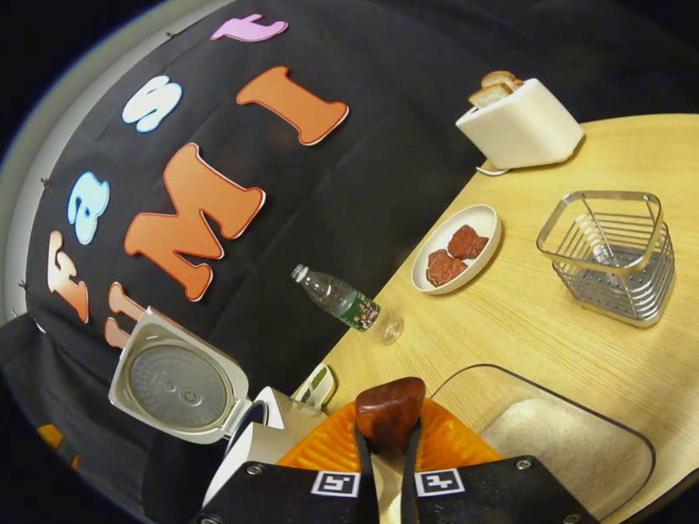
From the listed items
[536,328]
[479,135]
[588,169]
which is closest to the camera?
[536,328]

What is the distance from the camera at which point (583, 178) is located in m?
0.282

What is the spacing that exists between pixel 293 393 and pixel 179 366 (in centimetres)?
50.4

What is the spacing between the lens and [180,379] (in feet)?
1.175

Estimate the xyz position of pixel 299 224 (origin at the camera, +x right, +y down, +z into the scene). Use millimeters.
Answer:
(-122, -103, 657)

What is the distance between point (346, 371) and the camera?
22.06 inches

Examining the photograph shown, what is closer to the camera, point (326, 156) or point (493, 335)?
point (493, 335)

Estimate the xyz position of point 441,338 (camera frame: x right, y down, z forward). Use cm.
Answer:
(12.9, 12.4, 36.7)

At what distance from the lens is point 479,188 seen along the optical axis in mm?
581

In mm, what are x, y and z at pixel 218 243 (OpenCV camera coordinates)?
(-329, -56, 636)

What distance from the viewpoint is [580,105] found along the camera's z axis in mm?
434

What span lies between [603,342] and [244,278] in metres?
0.706

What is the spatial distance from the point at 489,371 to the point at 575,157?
41.4 centimetres

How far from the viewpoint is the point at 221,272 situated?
2.152 feet

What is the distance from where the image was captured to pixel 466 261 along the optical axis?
1.422 feet

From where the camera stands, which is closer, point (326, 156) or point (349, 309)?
point (349, 309)

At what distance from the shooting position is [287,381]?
75.6 cm

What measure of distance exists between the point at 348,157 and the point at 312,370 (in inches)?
26.22

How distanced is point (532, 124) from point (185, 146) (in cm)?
75.1

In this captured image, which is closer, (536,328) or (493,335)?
(536,328)

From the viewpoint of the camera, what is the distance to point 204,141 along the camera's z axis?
22.42 inches

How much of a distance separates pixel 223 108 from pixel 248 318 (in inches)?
24.86

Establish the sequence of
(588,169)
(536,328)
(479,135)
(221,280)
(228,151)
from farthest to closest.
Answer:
(221,280) → (228,151) → (479,135) → (588,169) → (536,328)
